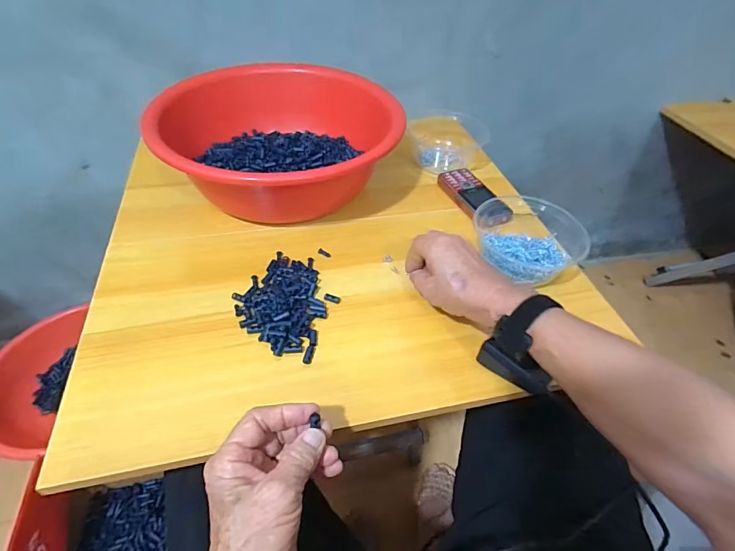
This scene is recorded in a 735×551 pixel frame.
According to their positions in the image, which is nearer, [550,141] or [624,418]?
[624,418]

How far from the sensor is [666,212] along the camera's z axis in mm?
1210

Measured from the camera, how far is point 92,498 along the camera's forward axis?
75.6cm

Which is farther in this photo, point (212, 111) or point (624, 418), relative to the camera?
point (212, 111)

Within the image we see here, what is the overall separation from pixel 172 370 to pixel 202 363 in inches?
1.12

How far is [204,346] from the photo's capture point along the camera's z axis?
1.410ft

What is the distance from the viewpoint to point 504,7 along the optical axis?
73.0 cm

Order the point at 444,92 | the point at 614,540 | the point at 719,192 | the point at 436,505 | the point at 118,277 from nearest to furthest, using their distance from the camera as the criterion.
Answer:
the point at 614,540 → the point at 118,277 → the point at 436,505 → the point at 444,92 → the point at 719,192

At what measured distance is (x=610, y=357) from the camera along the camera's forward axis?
0.305 meters

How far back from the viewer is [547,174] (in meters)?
0.944

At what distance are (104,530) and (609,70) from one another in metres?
1.267

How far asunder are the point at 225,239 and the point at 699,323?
1.288 metres

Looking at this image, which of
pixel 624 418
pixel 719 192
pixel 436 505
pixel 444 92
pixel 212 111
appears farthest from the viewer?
pixel 719 192

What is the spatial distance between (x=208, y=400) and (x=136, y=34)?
22.07 inches

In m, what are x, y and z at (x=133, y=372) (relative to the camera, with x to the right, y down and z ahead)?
(-0.226, 0.094, 0.402)

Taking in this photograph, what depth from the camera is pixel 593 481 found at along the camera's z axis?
40.0cm

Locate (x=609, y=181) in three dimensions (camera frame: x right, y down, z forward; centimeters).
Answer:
(62.8, -24.3, 107.6)

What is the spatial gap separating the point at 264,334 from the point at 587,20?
0.780m

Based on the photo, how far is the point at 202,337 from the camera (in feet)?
1.430

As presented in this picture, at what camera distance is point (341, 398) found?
0.403m

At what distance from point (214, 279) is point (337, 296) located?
148 millimetres

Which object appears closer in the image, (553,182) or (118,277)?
(118,277)

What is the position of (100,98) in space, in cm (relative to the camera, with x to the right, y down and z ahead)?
(-43.1, -28.5, 67.0)
